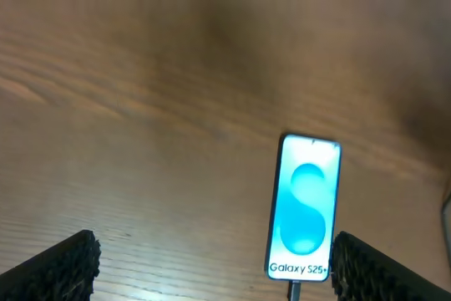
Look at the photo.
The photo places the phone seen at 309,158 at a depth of 30.4 centimeters.
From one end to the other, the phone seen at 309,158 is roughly 15.9 centimeters.
